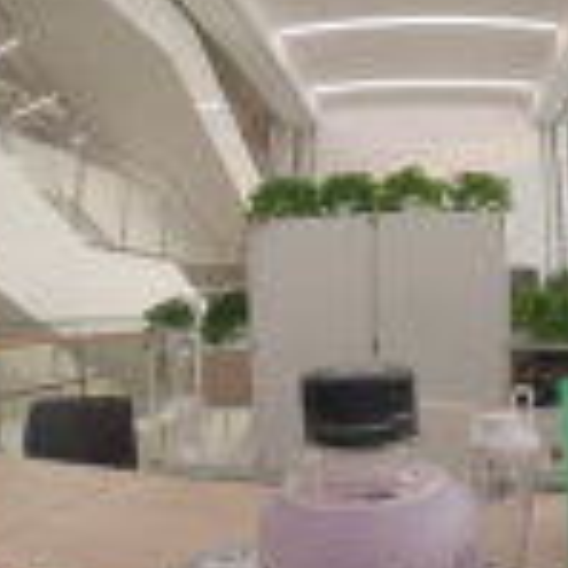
Q: Along the viewing direction, how far away is pixel <117, 284>? Reply in plain English.
A: 16 feet, roughly.
Q: Along the viewing direction, how far away is pixel <427, 106>? Reply in plain English.
A: 25 feet, roughly.
Q: Along the viewing direction, how far away is pixel <375, 306>? Reply in plain English.
A: 10 feet, roughly.
Q: Along the viewing direction, how far away is pixel <479, 203>? Reply in plain English.
A: 10 feet, roughly.
